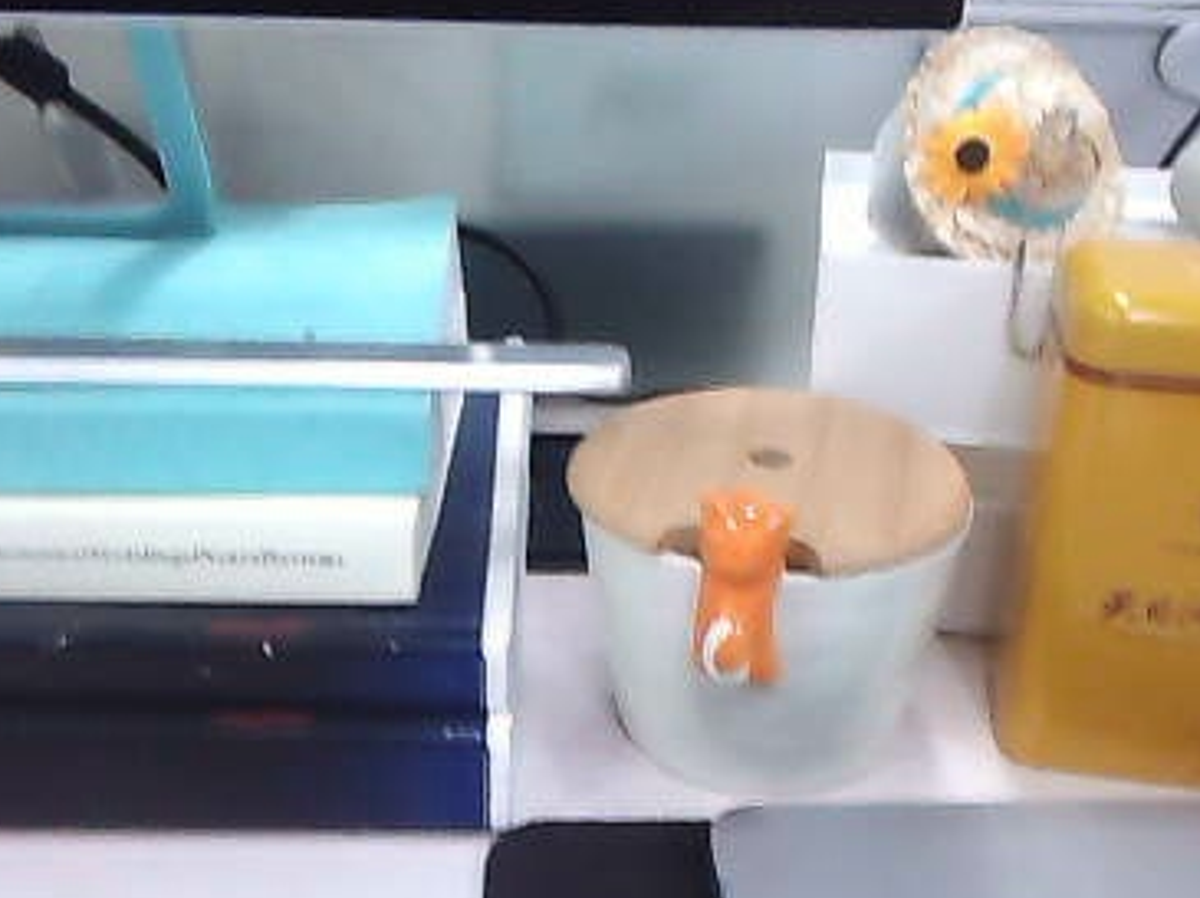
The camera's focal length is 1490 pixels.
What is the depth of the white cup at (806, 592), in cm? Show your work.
Real size ≈ 8.5 cm
Edge pixels: (600, 592), (945, 592)
Size in the image = 945 - 600 = 345 px
Distance from the camera = focal length · real size / size in the image = 1490 · 8.5 / 345 = 36.7 cm
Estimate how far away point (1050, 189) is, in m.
0.40
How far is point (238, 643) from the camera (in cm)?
36.8
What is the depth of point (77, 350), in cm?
38.4
